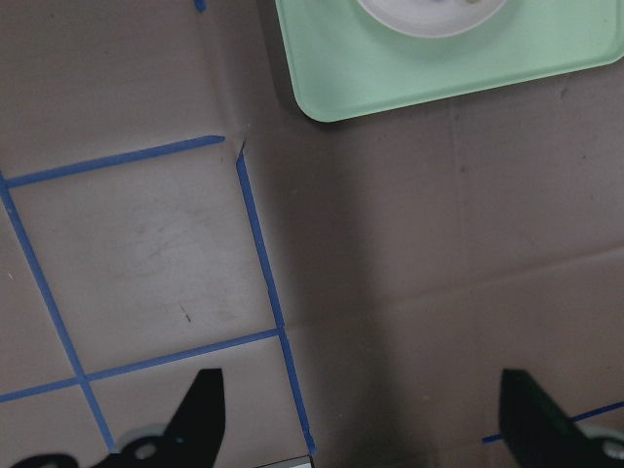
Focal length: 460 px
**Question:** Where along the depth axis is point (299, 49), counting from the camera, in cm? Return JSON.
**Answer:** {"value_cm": 46.5}

